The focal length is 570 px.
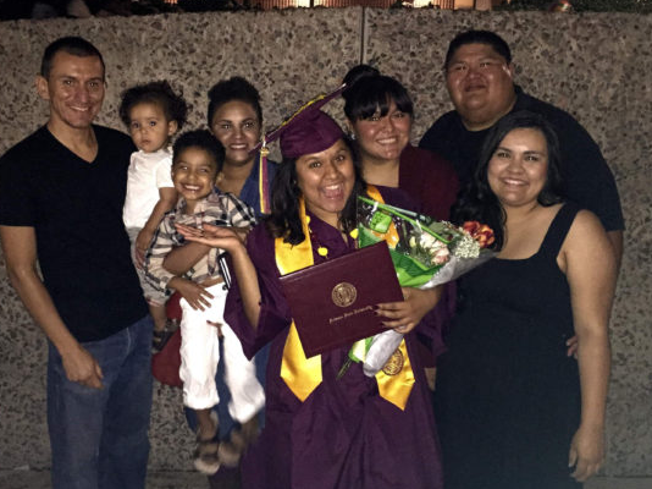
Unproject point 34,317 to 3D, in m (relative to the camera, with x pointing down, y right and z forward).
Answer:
(0.32, -1.27, 2.42)

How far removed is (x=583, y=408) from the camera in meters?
2.25

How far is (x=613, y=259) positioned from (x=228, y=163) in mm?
1632

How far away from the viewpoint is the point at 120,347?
2.63 metres

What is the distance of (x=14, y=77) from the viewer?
123 inches

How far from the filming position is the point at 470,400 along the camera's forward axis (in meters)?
2.30

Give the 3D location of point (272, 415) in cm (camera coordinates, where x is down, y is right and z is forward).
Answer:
(65, -21, 220)

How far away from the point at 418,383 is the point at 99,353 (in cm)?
143

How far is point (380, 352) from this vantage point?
6.71 ft

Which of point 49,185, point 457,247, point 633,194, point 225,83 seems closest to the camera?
point 457,247

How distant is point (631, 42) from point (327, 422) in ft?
8.57

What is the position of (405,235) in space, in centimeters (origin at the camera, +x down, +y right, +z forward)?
(-3, 27, 196)

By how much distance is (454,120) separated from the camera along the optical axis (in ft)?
9.25

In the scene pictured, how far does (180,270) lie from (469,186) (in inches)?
50.1

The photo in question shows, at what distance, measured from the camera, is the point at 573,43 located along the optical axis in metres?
3.10

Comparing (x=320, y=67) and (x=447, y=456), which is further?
(x=320, y=67)

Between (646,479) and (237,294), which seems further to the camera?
(646,479)

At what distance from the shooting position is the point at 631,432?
12.0ft

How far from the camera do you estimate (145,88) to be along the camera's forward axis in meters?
2.82

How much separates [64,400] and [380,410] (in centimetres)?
146

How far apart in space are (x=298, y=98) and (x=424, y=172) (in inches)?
43.1

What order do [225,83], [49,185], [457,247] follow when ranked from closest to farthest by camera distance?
[457,247]
[49,185]
[225,83]
